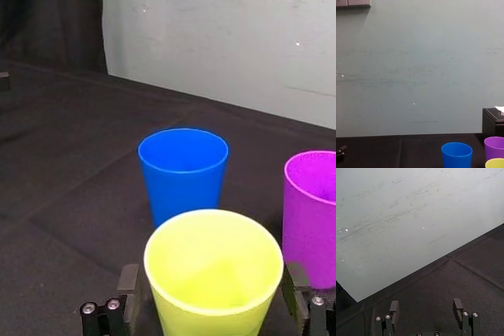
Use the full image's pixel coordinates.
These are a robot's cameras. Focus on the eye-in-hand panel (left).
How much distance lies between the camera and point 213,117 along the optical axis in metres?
0.485

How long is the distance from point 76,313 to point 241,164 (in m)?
0.228

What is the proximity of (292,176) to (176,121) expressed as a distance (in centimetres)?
25.9

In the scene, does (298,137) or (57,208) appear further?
(298,137)

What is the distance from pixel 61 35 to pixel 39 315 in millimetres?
805

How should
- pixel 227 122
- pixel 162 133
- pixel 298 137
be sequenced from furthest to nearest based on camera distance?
pixel 227 122 → pixel 298 137 → pixel 162 133

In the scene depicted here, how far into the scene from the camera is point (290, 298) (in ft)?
0.525

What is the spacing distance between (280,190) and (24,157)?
11.08 inches

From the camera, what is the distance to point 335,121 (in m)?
0.693

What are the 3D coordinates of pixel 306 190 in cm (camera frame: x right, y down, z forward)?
(10.2, 1.6, 25.3)

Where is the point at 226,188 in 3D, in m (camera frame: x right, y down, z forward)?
(0.057, 0.020, 0.344)

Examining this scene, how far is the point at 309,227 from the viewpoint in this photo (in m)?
0.208

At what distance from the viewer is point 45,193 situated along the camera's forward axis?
34.5 centimetres

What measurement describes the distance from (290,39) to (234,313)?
66.6cm

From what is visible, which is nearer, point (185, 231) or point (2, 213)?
point (185, 231)

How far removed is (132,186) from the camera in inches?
13.82

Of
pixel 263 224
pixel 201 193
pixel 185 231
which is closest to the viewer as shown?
pixel 185 231

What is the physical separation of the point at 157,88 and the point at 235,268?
0.442 m

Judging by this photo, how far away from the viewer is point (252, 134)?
440 millimetres

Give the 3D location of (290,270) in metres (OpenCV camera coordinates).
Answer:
(0.059, 0.050, 0.166)

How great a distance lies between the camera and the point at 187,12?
0.799m

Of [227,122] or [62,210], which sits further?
[227,122]

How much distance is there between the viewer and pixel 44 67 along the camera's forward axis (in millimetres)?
697
